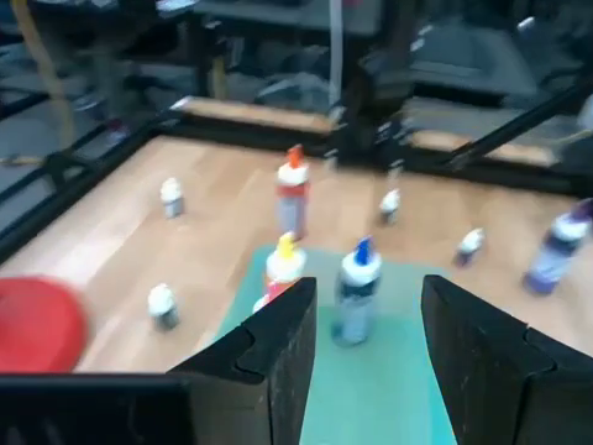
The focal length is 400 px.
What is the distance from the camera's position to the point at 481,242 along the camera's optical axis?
1.678ft

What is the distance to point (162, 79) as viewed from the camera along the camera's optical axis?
287.1 centimetres

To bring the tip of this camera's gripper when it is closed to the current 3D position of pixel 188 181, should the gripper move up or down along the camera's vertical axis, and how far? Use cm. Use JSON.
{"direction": "up", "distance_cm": 8.1}

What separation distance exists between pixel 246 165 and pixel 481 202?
1.222 feet

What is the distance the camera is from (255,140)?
0.697 m

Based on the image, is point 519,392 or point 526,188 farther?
point 526,188

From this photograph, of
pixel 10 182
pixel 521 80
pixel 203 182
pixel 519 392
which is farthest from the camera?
pixel 10 182

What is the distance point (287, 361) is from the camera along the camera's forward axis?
6.6cm

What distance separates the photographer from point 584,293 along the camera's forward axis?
440 mm

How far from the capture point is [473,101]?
2.816ft

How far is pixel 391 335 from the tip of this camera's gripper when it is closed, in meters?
0.308

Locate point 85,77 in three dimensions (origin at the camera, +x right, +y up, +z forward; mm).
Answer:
(-1648, 1144, 3323)

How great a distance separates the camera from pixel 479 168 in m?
0.635

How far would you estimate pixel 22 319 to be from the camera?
37.0 centimetres

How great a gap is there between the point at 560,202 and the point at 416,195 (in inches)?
9.39

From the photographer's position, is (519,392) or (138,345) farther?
(138,345)

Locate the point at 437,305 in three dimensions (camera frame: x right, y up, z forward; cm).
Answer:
(3.3, -1.9, 8.9)

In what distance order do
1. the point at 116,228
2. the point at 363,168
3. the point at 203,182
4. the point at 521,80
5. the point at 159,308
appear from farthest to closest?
the point at 521,80, the point at 363,168, the point at 203,182, the point at 116,228, the point at 159,308

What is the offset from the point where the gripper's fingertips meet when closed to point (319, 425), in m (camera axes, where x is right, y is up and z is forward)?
(-0.003, -0.144, 0.213)

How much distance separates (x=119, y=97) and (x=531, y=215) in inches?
118.32

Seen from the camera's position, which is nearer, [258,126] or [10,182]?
[258,126]

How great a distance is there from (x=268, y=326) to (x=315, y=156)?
618 mm

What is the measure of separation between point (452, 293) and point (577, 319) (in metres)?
0.431

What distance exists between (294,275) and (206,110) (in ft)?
1.841

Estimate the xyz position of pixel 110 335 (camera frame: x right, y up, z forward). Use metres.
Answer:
(-0.172, -0.106, 0.389)

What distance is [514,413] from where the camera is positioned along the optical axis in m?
0.059

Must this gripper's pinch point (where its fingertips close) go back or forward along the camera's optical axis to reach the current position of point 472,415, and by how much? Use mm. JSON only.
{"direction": "back", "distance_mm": 34}
